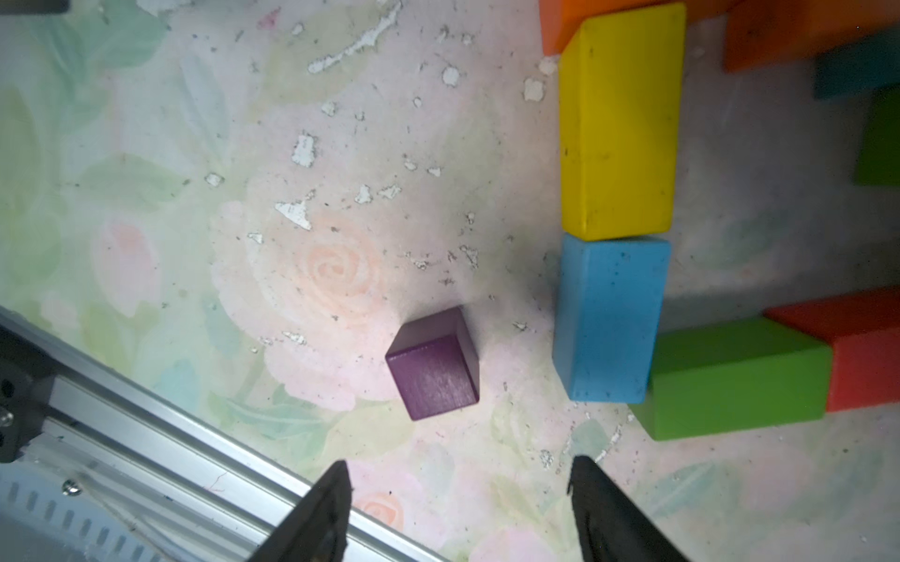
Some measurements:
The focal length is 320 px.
Looking through the gripper camera, what's the vertical distance between the gripper's aim line and the glossy light-blue rectangular brick at pixel (614, 272) in metres? No need to be exact. Format: JSON Positive means up.
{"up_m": 0.04}
Which would be closer to the fingertips, the green brick at pixel (738, 375) or the purple cube? Format: JSON
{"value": "purple cube"}
Does the yellow brick at pixel (620, 63) appear on the right-hand side relative to the gripper? Format: JSON
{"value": true}
up or down, tool frame, gripper line to the yellow brick at pixel (620, 63), how far
Answer in metres. No need to be exact. Format: JSON Count up as positive.
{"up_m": 0.10}
Robot, how far forward along the gripper's pointing direction is the yellow brick at pixel (620, 63) from your fingertips in metres? No need to be exact. Format: JSON
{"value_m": 0.04}
How far ahead along the tool axis is the glossy light-blue rectangular brick at pixel (614, 272) from the TCP in metres? No need to be exact. Format: JSON
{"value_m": 0.03}
I'm aiming for the glossy light-blue rectangular brick at pixel (614, 272): left or right from here? Format: JSON
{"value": "right"}
